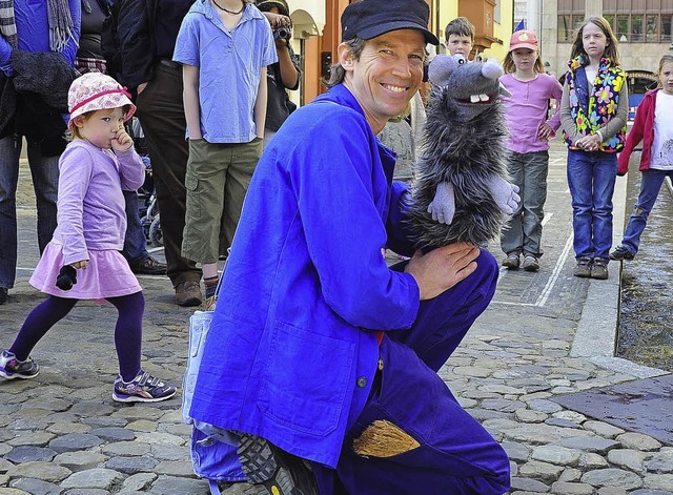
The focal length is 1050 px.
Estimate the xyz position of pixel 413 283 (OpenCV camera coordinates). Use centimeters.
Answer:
(23, 11, 309)

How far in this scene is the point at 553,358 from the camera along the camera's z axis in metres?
5.35

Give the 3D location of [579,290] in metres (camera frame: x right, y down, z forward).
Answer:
(1.73, 0.31, 7.45)

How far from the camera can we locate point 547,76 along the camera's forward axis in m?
8.43

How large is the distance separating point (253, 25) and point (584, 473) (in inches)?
140

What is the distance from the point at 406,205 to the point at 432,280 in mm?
297

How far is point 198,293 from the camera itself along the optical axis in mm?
6461

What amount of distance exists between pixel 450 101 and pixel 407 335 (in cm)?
74

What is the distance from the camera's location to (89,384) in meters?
4.64

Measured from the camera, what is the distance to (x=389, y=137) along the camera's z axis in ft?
25.3

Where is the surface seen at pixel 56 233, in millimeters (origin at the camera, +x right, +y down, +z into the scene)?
(-1175, -57, 4395)

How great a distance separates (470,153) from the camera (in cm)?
314

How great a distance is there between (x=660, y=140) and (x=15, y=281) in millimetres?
5743

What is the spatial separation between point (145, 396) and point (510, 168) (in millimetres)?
4815

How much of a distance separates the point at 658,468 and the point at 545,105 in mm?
5079

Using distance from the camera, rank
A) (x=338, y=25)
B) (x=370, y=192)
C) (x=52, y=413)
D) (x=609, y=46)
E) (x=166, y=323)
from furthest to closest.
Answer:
(x=338, y=25)
(x=609, y=46)
(x=166, y=323)
(x=52, y=413)
(x=370, y=192)

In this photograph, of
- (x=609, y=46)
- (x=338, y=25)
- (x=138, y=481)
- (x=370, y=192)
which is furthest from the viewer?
(x=338, y=25)

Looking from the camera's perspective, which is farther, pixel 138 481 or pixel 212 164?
pixel 212 164

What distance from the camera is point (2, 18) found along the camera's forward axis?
6.09m

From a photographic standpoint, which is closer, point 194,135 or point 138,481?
point 138,481

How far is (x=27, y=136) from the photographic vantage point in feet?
20.5

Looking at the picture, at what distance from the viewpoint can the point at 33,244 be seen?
884 centimetres

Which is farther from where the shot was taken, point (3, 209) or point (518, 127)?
point (518, 127)
